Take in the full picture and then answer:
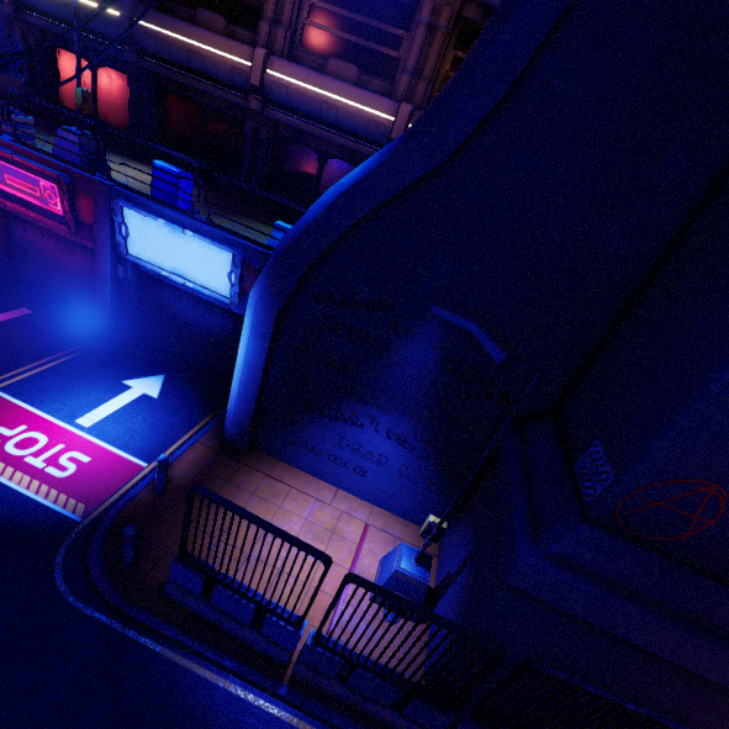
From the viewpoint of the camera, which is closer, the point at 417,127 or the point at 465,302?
the point at 417,127

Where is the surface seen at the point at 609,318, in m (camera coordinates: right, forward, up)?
(4.35, 7.04, 0.79)

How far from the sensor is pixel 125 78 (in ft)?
51.6

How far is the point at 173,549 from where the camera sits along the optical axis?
25.1 ft

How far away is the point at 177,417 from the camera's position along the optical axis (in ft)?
35.8

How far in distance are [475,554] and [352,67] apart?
14774mm

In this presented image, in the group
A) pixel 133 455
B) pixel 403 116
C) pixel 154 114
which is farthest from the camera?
pixel 154 114

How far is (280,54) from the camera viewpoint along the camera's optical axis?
13475 mm

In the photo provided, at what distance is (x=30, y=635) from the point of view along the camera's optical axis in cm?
602

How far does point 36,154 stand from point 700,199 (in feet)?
48.9

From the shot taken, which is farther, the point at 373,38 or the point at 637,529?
the point at 373,38

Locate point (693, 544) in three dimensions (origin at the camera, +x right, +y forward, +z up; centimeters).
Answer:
(429, 509, -236)

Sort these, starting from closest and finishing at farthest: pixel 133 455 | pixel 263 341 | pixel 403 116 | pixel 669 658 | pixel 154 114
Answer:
pixel 669 658 → pixel 263 341 → pixel 133 455 → pixel 403 116 → pixel 154 114

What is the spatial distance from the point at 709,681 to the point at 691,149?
24.7 feet

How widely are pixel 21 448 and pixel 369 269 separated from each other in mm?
8571

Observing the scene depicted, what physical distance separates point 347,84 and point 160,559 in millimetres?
14183

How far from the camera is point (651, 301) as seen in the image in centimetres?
621

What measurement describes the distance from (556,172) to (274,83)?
431 inches

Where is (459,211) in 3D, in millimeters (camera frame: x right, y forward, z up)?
(1667, 7013, 2666)

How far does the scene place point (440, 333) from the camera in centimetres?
797

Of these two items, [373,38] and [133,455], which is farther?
[373,38]

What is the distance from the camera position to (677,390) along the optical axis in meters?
4.75

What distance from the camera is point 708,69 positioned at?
551 centimetres
